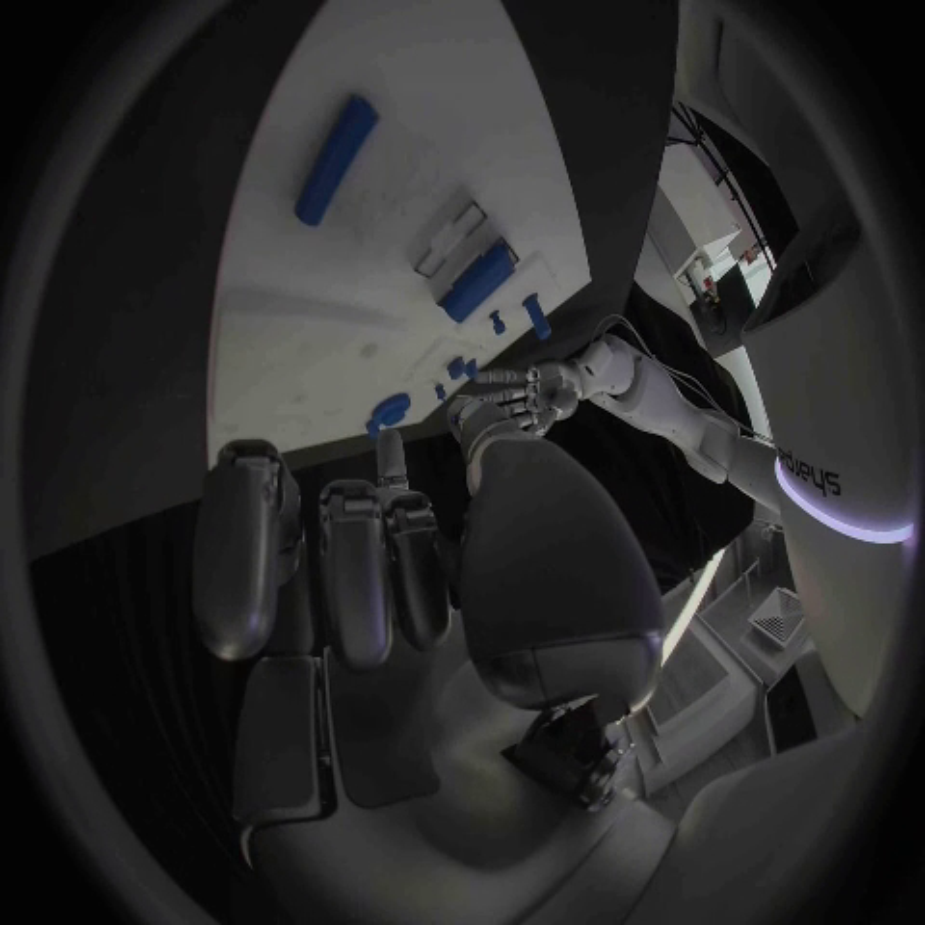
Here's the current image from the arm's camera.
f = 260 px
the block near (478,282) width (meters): 0.025
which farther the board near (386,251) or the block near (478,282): block
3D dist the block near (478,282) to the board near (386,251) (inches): 2.8
